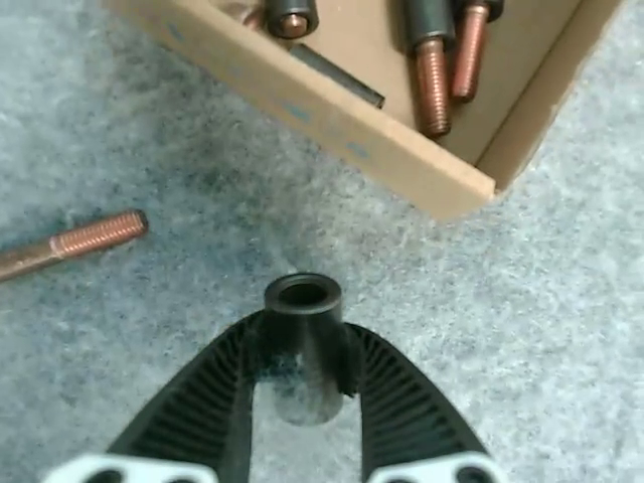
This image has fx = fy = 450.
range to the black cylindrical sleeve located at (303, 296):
0.112 meters
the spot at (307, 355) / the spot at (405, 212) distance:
0.077 meters
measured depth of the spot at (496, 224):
0.163 meters
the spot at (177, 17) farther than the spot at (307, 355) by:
0.025 meters
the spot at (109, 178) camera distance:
0.166 meters
